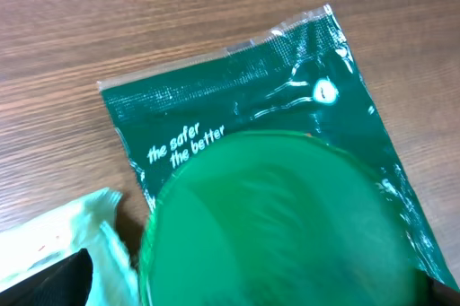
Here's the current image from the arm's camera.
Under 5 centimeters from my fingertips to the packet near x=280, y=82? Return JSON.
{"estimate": false}

